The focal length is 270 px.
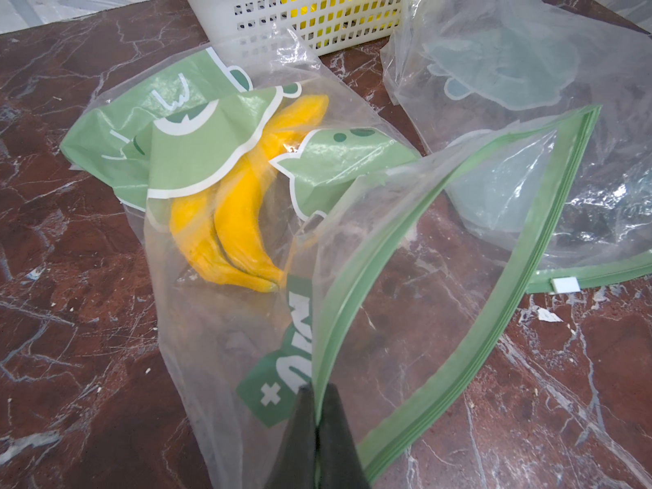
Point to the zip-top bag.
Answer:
(250, 321)

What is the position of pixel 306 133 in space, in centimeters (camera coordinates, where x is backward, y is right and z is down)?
(-21.0, -1.6, -8.0)

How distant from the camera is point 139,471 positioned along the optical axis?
158mm

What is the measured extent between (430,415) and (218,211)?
181 millimetres

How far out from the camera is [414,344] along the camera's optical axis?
193mm

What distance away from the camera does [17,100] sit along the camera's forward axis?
287 millimetres

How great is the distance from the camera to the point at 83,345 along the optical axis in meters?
0.186

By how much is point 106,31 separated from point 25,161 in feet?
0.683

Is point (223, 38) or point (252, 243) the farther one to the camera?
point (223, 38)

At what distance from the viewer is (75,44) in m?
0.334

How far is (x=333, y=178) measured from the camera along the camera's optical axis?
0.197 metres

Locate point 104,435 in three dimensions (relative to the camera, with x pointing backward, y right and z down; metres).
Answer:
(-0.165, -0.136, 0.109)

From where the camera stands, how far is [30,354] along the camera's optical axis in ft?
0.598

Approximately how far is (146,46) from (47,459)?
39.7 cm

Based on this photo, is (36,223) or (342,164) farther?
(36,223)

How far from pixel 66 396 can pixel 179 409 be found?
0.246 ft

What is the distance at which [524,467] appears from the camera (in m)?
0.166

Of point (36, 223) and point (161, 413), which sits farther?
point (36, 223)
